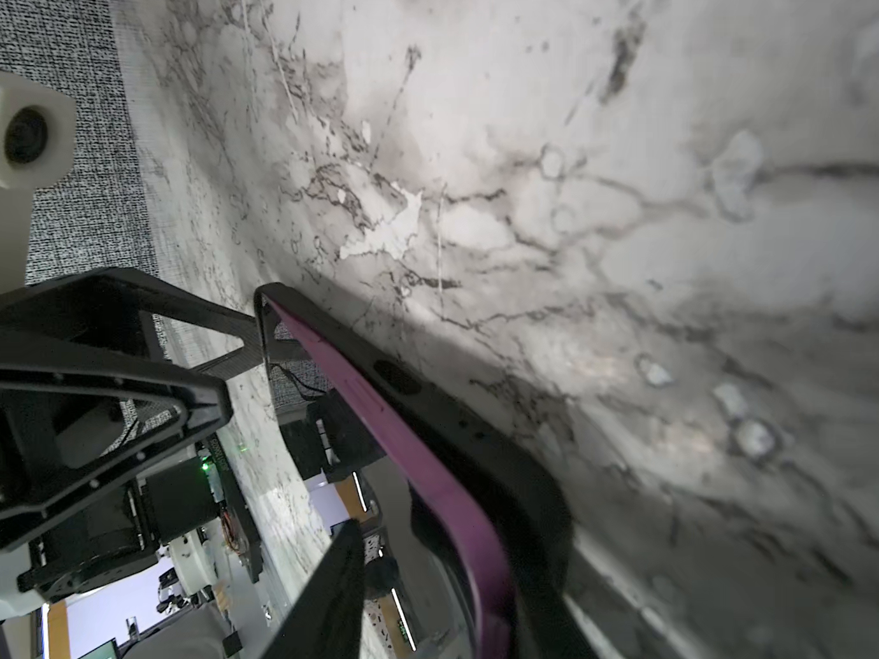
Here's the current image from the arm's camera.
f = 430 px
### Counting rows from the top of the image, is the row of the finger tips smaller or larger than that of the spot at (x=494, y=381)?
The row number is larger for the finger tips.

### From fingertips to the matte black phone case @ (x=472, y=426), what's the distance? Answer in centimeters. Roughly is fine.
3 centimeters in a straight line.

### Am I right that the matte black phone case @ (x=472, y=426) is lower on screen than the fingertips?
No.

